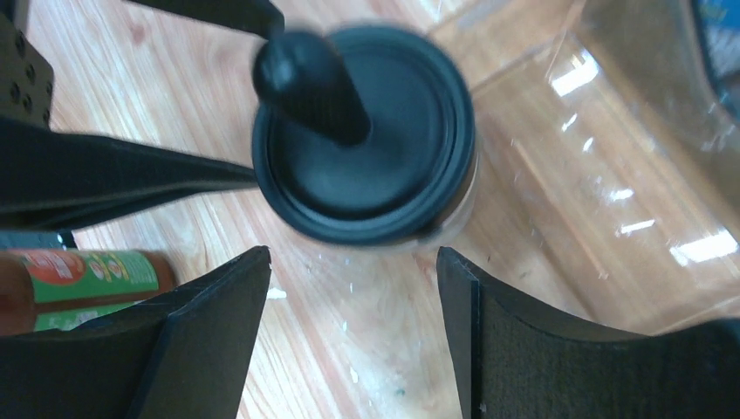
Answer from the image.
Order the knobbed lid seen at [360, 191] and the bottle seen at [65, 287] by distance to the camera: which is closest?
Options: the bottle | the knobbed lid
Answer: the knobbed lid
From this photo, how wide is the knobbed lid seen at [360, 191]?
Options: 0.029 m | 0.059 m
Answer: 0.059 m
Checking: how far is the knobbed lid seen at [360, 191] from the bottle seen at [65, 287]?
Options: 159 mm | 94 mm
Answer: 159 mm
